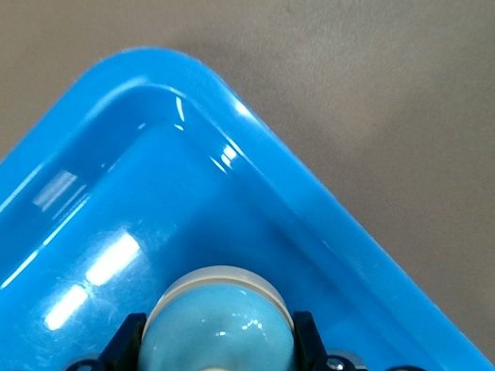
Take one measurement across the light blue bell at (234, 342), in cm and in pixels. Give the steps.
Actual span ≈ 5.3 cm
Edge pixels: (142, 342), (295, 342)
Span in the image = 295 − 142 = 153 px
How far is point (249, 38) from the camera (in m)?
0.16
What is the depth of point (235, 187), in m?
0.16
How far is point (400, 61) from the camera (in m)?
0.16
